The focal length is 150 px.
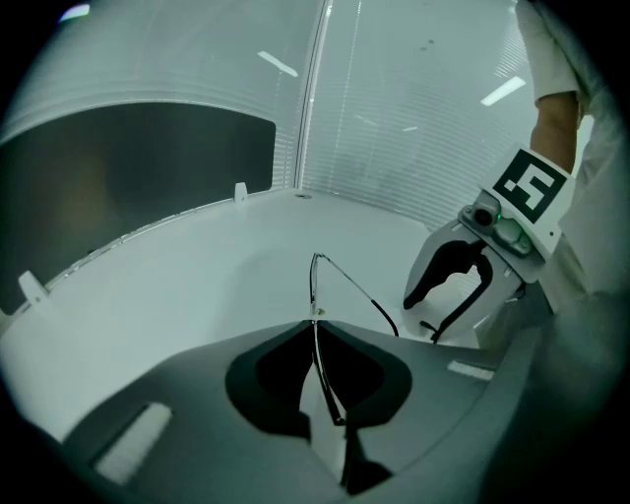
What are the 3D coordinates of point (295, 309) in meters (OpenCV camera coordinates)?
(-0.021, 0.064, 0.152)

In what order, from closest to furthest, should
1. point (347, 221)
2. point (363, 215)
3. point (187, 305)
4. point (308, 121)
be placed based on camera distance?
1. point (187, 305)
2. point (347, 221)
3. point (363, 215)
4. point (308, 121)

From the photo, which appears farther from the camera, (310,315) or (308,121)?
(308,121)

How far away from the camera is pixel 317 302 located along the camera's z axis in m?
0.164

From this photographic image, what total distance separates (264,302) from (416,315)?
18.9cm

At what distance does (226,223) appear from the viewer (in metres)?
0.289

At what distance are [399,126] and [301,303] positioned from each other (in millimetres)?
706

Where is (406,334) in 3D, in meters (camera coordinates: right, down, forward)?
(0.101, 0.094, 0.138)

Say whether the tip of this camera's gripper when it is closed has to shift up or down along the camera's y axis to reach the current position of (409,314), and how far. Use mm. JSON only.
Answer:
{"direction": "down", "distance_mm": 29}

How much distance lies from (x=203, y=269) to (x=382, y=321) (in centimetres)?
23.6

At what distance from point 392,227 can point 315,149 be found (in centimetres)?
50.8

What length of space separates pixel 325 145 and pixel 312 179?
0.173m

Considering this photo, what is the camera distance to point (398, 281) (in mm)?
216

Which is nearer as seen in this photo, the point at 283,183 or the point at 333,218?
the point at 333,218

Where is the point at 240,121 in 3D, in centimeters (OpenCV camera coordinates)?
(-20.1, -34.7, 30.0)

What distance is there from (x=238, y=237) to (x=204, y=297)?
0.137 m

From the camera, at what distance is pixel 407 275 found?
0.758ft

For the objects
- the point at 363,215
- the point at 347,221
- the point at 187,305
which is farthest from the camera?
the point at 363,215

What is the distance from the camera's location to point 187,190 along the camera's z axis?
0.266 metres

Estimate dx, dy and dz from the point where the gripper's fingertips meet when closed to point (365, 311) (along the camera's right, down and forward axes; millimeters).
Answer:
(51, 19, 51)

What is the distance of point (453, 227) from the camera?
12.9 cm

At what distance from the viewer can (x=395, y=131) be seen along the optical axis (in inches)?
17.86

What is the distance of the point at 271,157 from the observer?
0.470 metres

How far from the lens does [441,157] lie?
0.419 m

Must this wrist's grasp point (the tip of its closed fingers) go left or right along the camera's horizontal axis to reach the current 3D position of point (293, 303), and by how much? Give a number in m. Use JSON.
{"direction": "left", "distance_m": 0.032}

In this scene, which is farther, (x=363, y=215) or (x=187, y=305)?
(x=363, y=215)

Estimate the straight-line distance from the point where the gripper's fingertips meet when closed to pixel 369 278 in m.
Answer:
0.127
